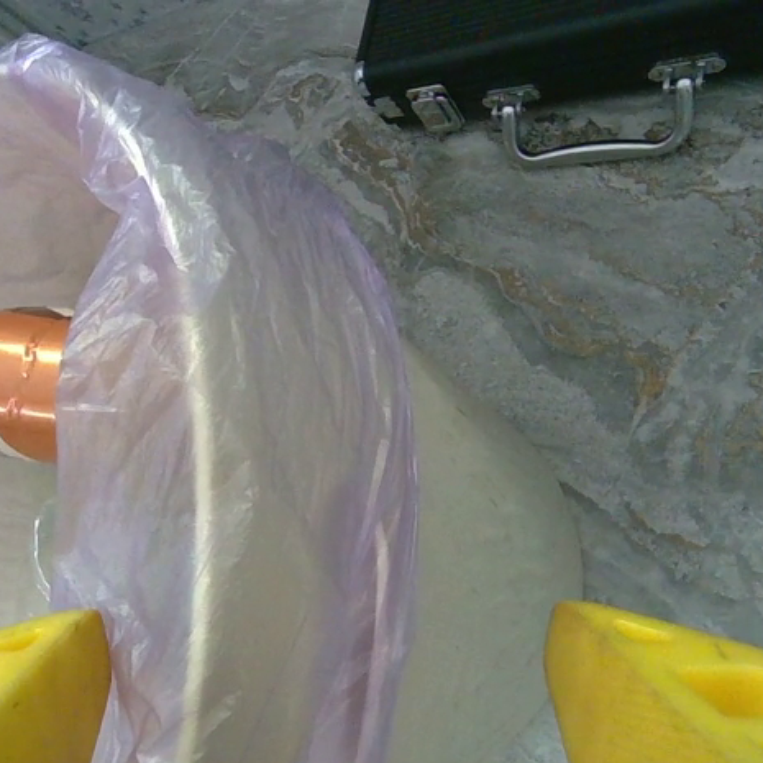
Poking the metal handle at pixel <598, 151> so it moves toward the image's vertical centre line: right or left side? Right.
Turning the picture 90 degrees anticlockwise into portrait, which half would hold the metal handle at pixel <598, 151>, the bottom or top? Top.
